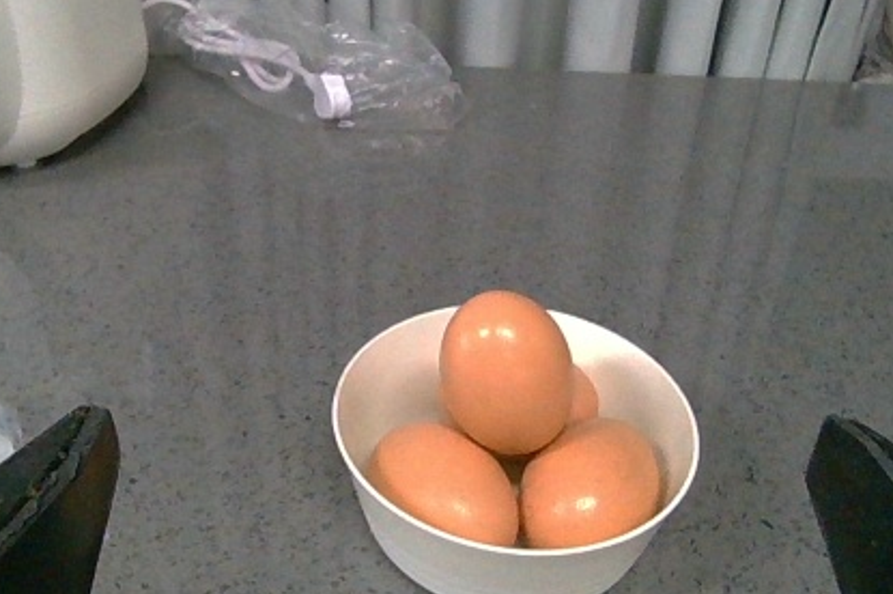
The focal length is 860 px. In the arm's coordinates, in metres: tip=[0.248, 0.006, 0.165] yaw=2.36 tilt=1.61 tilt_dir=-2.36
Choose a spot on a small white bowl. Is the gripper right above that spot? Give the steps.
Small white bowl: pixel (390, 382)
Going straight down, the gripper lands: below the picture
Offset right in the picture ≈ -0.007 m
Offset up in the picture ≈ 0.176 m
Picture right, in the arm's axes = (cos(yaw), sin(yaw)) = (cos(2.36), sin(2.36)) = (-0.710, 0.704)
Picture up, in the arm's axes = (-sin(yaw), cos(yaw)) = (-0.704, -0.710)
Move = offset right · picture right + offset up · picture up = -0.007 · (-0.710, 0.704) + 0.176 · (-0.704, -0.710) = (-0.119, -0.130) m
Goal = tip + move = (0.248, 0.006) + (-0.119, -0.130) = (0.129, -0.124) m
Length of the move = √((-0.119)² + (-0.130)²) = 0.176 m
Lined up (within 0.02 m)? 0.176 ≥ 0.02, so no
